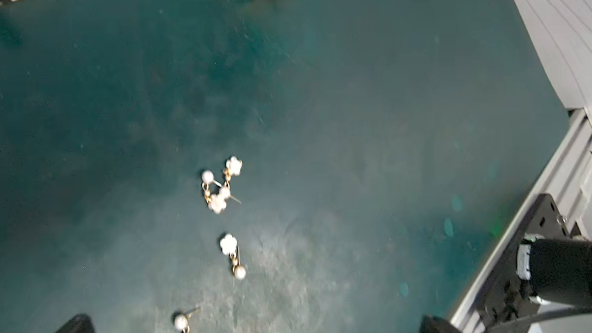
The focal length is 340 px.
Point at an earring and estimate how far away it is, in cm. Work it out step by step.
Position in the image: (228, 243)
Opposite edges: (225, 235), (242, 279)
Apparent span = √((242 - 225)² + (279 - 235)²) = 47 px
True span ≈ 3.1 cm
Distance = focal length × true span / apparent span = 340 × 3.1 / 47 = 22.4 cm
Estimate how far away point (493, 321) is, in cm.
33.9
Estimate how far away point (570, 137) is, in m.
0.501
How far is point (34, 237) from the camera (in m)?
0.181
